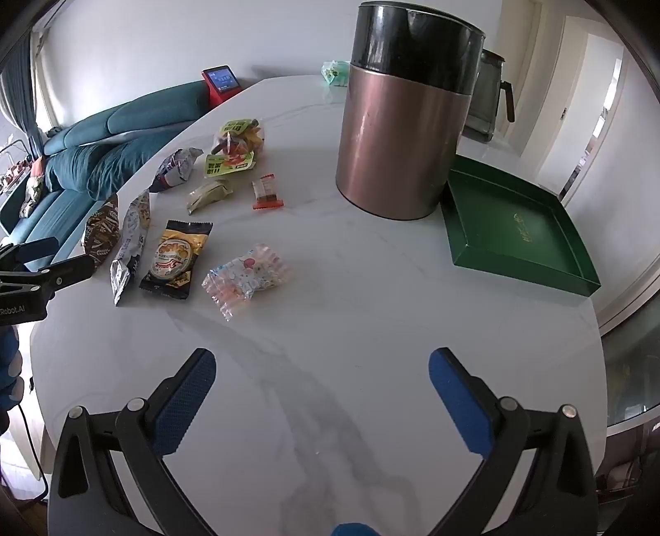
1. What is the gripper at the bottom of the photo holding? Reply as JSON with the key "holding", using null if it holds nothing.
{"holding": null}
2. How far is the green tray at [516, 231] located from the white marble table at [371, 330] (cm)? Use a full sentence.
Between the green tray at [516, 231] and the white marble table at [371, 330], the distance is 28.4 centimetres.
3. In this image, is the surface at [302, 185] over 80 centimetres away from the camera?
No.
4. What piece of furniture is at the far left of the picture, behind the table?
A teal sofa
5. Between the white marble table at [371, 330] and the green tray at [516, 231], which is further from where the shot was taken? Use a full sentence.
Of the green tray at [516, 231] and the white marble table at [371, 330], the camera is farther from the green tray.
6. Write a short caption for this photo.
Robot gripper facing snacks on a table
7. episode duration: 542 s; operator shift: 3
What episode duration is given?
542 s
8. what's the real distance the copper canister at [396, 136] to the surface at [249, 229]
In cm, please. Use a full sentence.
The distance separating the copper canister at [396, 136] and the surface at [249, 229] is roughly 18.4 centimetres.
